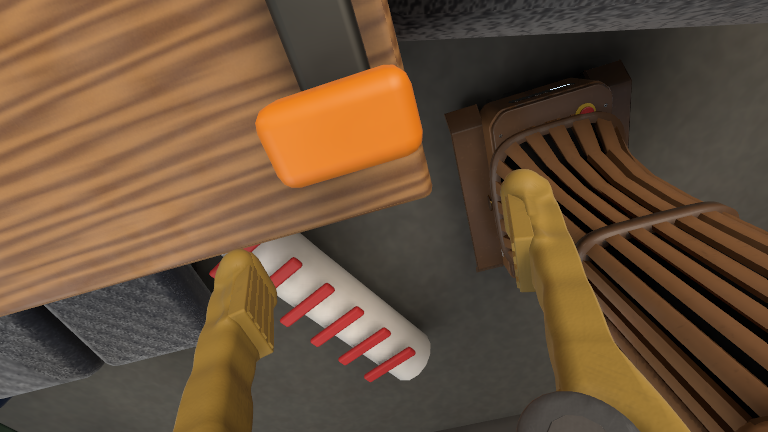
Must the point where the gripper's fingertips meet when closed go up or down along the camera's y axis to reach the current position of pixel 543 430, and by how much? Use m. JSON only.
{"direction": "down", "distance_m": 0.024}

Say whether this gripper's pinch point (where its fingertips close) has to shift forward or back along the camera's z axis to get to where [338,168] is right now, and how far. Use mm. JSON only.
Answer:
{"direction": "forward", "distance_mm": 46}

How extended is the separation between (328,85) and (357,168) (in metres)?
0.05

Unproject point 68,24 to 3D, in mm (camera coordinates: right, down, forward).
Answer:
(-225, -137, 228)

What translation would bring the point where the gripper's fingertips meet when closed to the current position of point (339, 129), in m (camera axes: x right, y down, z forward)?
(-0.022, -0.056, 0.035)

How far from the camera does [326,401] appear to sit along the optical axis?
5.143 ft

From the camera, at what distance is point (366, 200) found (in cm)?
30.0

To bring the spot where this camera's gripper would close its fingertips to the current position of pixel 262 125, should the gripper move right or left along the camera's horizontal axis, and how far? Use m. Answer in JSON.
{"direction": "left", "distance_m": 0.063}

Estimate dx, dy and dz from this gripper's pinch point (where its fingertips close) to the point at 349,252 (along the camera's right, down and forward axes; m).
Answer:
(-0.124, 0.123, 1.030)

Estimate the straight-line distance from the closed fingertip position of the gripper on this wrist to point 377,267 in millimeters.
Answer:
1082

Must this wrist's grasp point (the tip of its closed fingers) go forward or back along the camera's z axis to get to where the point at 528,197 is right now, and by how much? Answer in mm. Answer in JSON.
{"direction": "back", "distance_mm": 27}

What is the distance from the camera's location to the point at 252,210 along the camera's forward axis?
0.989 feet

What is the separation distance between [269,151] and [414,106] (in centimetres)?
8.3

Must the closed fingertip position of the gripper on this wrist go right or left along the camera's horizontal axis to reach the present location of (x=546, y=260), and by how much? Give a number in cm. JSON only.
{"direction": "right", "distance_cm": 4.4}

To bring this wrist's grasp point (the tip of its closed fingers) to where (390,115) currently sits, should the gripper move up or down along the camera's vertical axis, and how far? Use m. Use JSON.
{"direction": "up", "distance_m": 0.062}

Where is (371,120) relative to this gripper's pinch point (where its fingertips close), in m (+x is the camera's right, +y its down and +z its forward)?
(-0.005, -0.060, 0.033)

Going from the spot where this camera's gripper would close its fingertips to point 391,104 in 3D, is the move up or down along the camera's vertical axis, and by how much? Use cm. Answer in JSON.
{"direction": "up", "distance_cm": 6.7}

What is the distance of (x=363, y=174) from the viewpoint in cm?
28.8

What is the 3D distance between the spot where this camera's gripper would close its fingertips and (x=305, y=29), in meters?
0.14

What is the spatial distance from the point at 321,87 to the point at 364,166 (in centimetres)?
4.8
